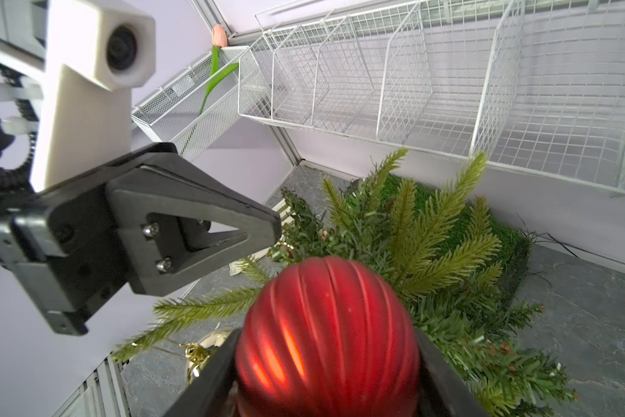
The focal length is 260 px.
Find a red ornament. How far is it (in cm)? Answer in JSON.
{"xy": [327, 355], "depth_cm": 6.4}
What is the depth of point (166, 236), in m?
0.138
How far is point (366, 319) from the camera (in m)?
0.069
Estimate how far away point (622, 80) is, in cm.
26.3
